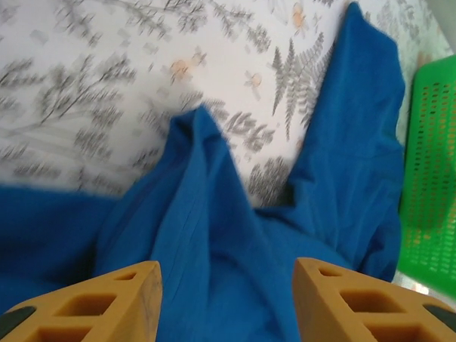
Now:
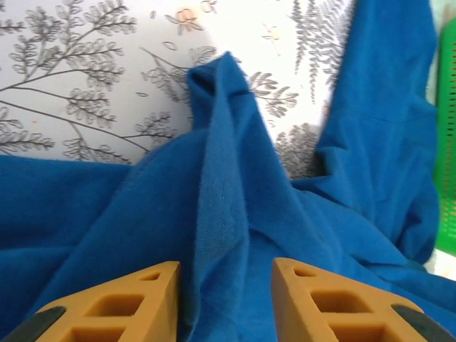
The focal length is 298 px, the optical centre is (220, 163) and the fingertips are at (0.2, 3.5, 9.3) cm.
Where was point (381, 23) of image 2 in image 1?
[355, 70]
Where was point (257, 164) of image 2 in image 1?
[227, 196]
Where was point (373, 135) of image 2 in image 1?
[341, 169]
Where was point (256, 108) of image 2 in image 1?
[227, 150]
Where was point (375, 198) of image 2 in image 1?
[340, 225]
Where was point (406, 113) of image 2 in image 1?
[374, 150]
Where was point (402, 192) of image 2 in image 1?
[366, 220]
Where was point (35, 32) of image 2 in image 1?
[55, 82]
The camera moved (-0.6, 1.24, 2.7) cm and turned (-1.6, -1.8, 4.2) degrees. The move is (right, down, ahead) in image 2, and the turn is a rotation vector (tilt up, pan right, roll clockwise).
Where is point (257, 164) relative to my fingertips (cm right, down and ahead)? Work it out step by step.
In image 1: (227, 196)
Lens distortion: small
Corrected for the turn = (227, 196) rotated by (1.6, 1.8, -4.2) degrees = (238, 187)
Parallax in y = 187 - 164 = 23 px
Pixels from centre = 187 - 163 = 24 px
Depth = (focal length · move down - pixels from centre · move ahead) / parallax = (298 · 1.24 - 24 · 2.7) / 23 = (369.52 - 64.8) / 23 = 304.72 / 23 = 13.2 cm
Right of the camera = (x - centre x) · depth / focal length = (257 - 220) · 13.2 / 298 = 1.6 cm
Down from the camera = (y - centre y) · depth / focal length = (164 - 163) · 13.2 / 298 = 0.0 cm
From the fingertips = (right, down, depth) - fingertips = (1.6, 0.0, 13.2) - (0.2, 3.5, 9.3) = (1.4, -3.5, 3.9) cm
If I closed now, would that point be between the fingertips? no
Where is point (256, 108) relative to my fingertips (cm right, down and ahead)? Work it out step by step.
In image 1: (227, 150)
Lens distortion: small
Corrected for the turn = (227, 150) rotated by (1.6, 1.8, -4.2) degrees = (235, 141)
Parallax in y = 141 - 108 = 33 px
Pixels from centre = 141 - 163 = -22 px
Depth = (focal length · move down - pixels from centre · move ahead) / parallax = (298 · 1.24 - (-22) · 2.7) / 33 = (369.52 - (-59.4)) / 33 = 428.92 / 33 = 13.0 cm
Right of the camera = (x - centre x) · depth / focal length = (256 - 220) · 13.0 / 298 = 1.6 cm
Down from the camera = (y - centre y) · depth / focal length = (108 - 163) · 13.0 / 298 = -2.4 cm
From the fingertips = (right, down, depth) - fingertips = (1.6, -2.4, 13.0) - (0.2, 3.5, 9.3) = (1.4, -5.9, 3.7) cm
If I closed now, would that point be between the fingertips? no
